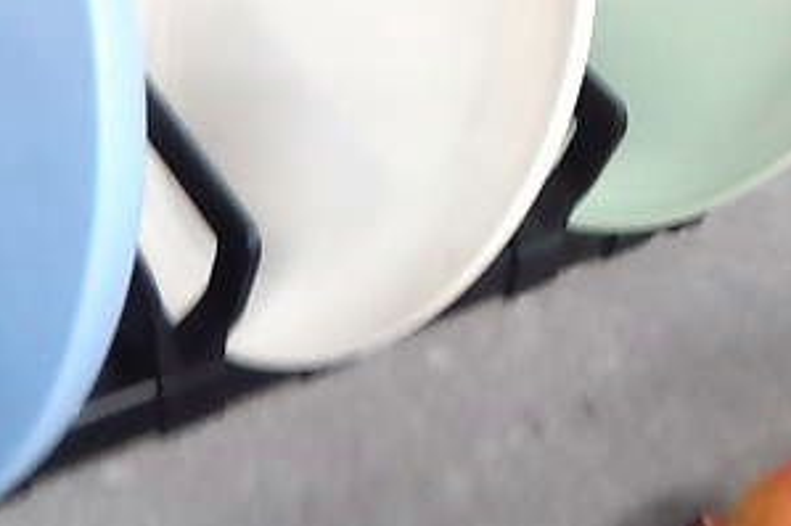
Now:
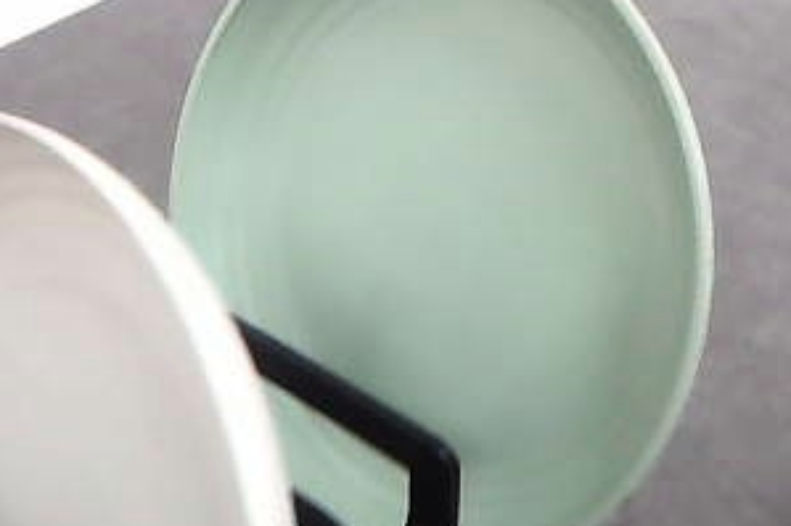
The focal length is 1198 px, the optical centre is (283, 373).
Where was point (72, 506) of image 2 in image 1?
[351, 39]
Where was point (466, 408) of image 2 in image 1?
[626, 98]
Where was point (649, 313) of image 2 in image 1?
out of view
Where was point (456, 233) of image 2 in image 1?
out of view
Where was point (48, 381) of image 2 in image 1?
out of view
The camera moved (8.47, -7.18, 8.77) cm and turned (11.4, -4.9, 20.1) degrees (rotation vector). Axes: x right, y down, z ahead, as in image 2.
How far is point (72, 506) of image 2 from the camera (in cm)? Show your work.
Match in image 1: (351, 39)
Lens distortion: small
With the camera's turn undone = (351, 39) rotated by (-11.4, 4.9, -20.1) degrees = (373, 260)
Disparity in x = 373 - 72 = 301 px
Pixels from centre = 373 - 283 = 90 px
Depth = (focal length × move right - pixels from centre × move ahead) / disparity = (1198 × 8.47 - 90 × 8.77) / 301 = (10147.06 - 789.3) / 301 = 9357.76 / 301 = 31.1 cm
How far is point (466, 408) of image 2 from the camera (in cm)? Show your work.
Match in image 1: (626, 98)
Lens distortion: small
With the camera's turn undone = (626, 98) rotated by (-11.4, 4.9, -20.1) degrees = (649, 216)
Disparity in y = 216 - 408 = -192 px
Pixels from centre = 216 - 373 = -157 px
Depth = (focal length × move down - pixels from centre × move ahead) / disparity = (1198 × (-7.18) - (-157) × 8.77) / (-192) = (-8601.64 - (-1376.89)) / (-192) = -7224.75 / (-192) = 37.6 cm
